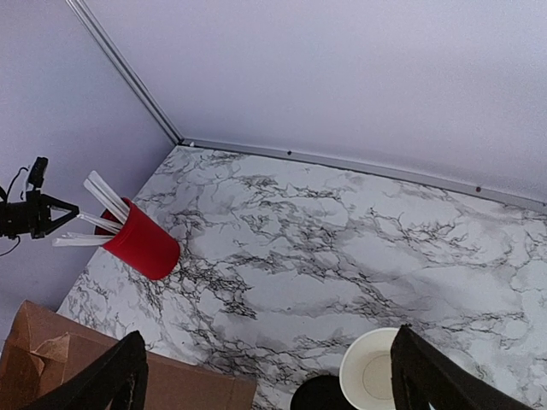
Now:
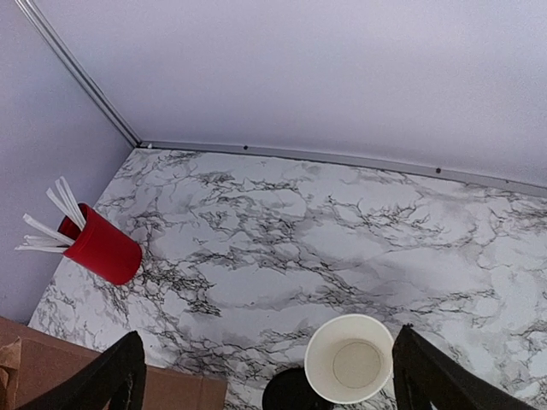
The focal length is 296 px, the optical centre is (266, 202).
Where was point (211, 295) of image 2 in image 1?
[248, 297]
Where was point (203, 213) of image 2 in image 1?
[245, 216]
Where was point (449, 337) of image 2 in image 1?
[477, 357]
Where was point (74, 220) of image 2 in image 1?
[115, 214]
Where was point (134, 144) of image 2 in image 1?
[176, 141]
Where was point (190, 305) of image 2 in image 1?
[226, 305]
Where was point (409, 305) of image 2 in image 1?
[441, 322]
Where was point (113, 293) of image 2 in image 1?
[148, 287]
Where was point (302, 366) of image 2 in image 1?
[333, 374]
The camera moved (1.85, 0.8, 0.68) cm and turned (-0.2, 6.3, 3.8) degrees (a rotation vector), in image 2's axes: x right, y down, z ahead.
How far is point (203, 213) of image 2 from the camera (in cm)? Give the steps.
Same point in image 1: (245, 216)
Lens distortion: small
Corrected for the turn = (245, 216) rotated by (0.2, -6.3, -3.8) degrees = (213, 218)
Disparity in x = 213 - 203 = 10 px
Pixels from centre = 213 - 266 = -53 px
Depth = (focal length · move right - pixels from centre · move ahead) / disparity = (296 · 1.85 - (-53) · 0.68) / 10 = (547.6 - (-36.04)) / 10 = 583.64 / 10 = 58.4 cm
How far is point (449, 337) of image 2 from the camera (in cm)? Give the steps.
Same point in image 1: (477, 357)
Lens distortion: too large to triangulate
Depth by eye ≈ 29.9 cm
